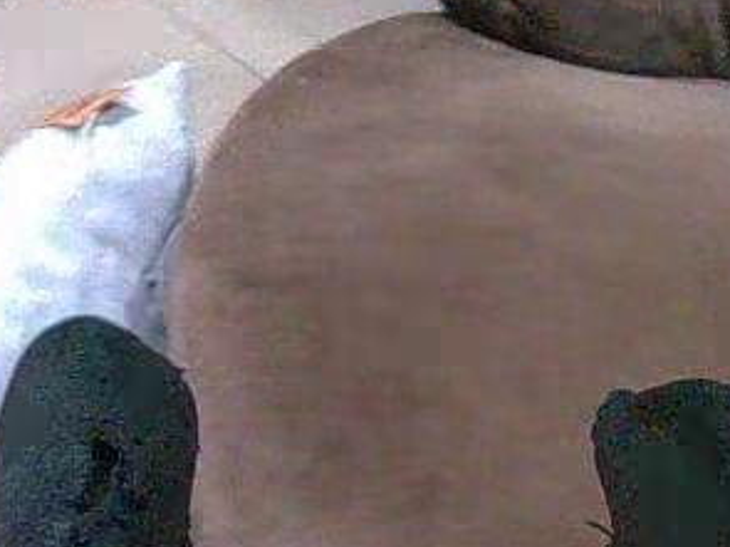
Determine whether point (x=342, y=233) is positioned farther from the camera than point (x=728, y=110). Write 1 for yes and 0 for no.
0
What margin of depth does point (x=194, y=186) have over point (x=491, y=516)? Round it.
7 in behind.
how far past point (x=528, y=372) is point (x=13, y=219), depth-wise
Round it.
Around 3 in deeper.
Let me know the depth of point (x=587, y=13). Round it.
It's 23 in away.
